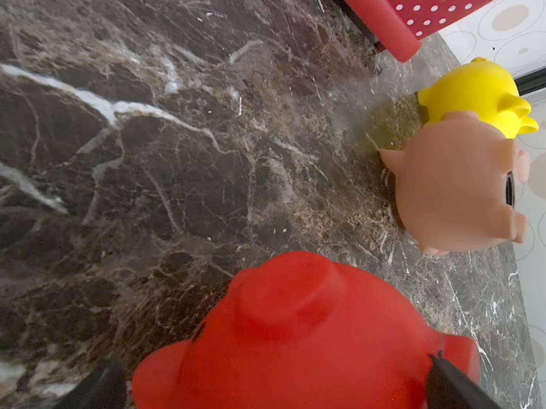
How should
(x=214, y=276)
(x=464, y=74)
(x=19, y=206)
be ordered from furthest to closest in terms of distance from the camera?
(x=464, y=74), (x=214, y=276), (x=19, y=206)

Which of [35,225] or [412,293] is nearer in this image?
[35,225]

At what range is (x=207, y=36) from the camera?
199 millimetres

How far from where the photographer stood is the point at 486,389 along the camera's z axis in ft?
1.391

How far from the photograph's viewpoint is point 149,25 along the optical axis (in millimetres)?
172

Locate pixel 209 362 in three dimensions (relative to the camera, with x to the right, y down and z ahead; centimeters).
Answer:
(-2.0, 4.6, 10.3)

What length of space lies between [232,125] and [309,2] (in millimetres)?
163

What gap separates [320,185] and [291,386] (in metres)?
0.177

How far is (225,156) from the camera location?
0.633ft

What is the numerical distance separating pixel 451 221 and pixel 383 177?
0.076 meters

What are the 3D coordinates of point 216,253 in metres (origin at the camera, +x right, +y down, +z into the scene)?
(-0.030, 0.025, 0.178)

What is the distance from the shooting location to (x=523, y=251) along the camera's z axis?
725 mm

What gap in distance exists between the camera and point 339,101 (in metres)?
0.297

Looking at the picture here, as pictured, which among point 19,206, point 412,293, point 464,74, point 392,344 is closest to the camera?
point 392,344

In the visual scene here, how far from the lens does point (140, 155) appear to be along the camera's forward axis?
0.514ft

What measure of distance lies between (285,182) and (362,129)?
0.132 meters

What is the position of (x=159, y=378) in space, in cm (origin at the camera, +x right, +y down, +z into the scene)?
(-4.0, 5.7, 11.8)

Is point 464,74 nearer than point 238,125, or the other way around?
point 238,125

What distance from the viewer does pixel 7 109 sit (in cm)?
12.3

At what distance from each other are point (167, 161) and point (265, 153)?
0.072 m

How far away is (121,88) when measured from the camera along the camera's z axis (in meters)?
0.156

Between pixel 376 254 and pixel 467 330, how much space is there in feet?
0.717

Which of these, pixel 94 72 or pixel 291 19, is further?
pixel 291 19
